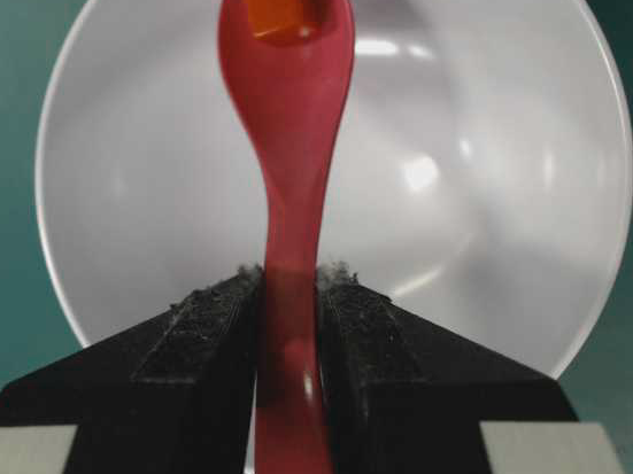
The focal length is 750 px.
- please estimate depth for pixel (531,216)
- 21.0 centimetres.
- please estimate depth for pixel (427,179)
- 23.6 centimetres.
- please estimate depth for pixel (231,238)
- 24.4 centimetres.
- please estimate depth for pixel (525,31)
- 19.0 centimetres.
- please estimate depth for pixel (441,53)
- 22.0 centimetres.
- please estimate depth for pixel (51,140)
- 20.0 centimetres.
